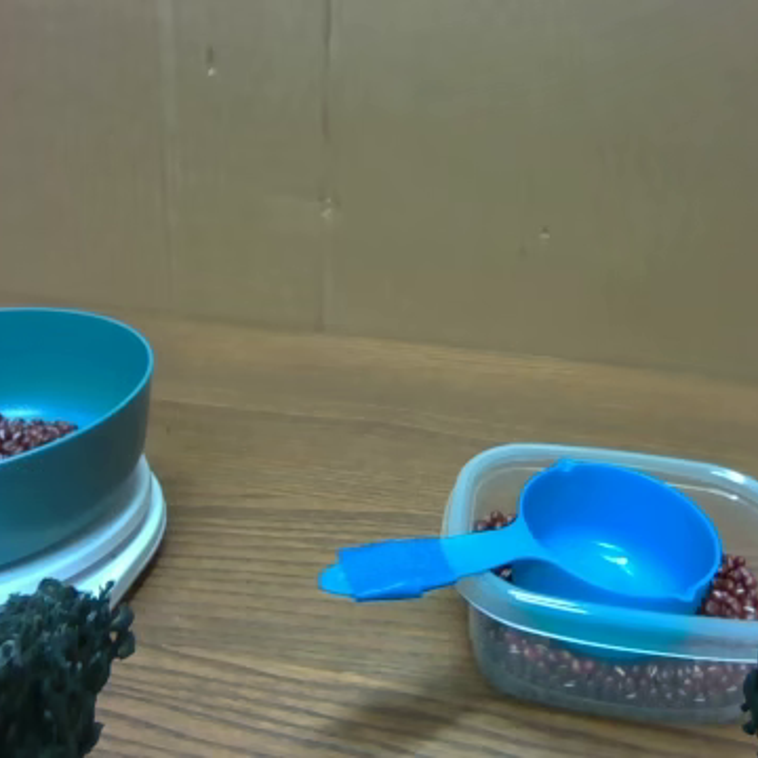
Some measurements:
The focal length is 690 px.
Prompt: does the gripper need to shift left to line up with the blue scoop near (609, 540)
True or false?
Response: false

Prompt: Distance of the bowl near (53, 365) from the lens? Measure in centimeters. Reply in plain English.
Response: The camera's distance to the bowl near (53, 365) comes out to 38.2 cm.

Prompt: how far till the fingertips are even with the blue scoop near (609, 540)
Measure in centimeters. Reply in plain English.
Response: Along where the gripper points, the separation between its tips and the blue scoop near (609, 540) is 19.3 cm.

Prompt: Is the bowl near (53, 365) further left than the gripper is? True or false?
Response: true

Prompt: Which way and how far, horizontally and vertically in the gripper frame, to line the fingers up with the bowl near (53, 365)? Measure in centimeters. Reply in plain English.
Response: The alignment correction needed for the bowl near (53, 365) in the gripper's frame is 22.1 cm to the left and 8.2 cm down.

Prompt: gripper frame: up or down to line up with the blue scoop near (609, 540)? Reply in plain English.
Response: To aim directly at the blue scoop near (609, 540), the end effector must shift, in its own frame, down.

